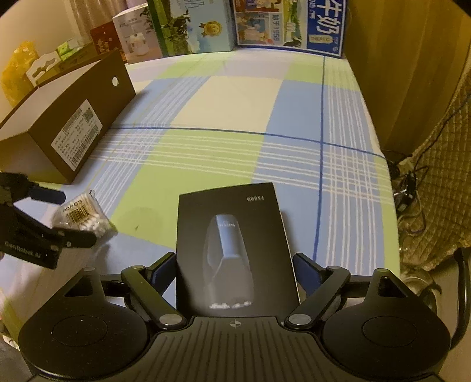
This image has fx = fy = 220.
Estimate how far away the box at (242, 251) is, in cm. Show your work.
Real span ≈ 6.9 cm
Endpoints: (176, 251), (289, 251)
Span in the image = 289 - 176 = 113 px
Depth = focal length × real span / span in the image = 220 × 6.9 / 113 = 13.4 cm
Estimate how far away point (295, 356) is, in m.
0.042
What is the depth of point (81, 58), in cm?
87.3
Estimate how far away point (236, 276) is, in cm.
12.0
